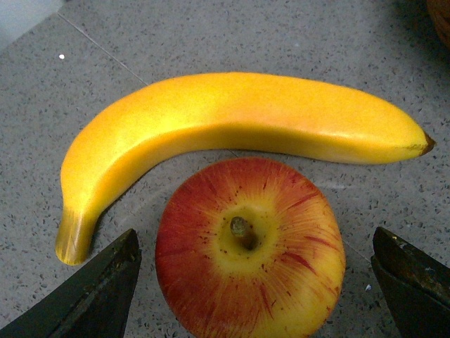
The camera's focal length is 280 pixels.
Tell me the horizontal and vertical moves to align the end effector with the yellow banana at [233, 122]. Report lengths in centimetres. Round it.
left 0 / up 2
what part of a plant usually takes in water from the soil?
the roots
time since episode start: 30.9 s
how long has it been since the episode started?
30.9 s
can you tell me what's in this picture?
a yellow banana and a red and yellow apple sit on a speckled grey surface, with dark gripper fingers at the lower edges and part of a brown object in the top right corner.
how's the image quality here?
fairly clear but a bit grainy, with soft even light
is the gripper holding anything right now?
no, it doesn't seem to be holding anything
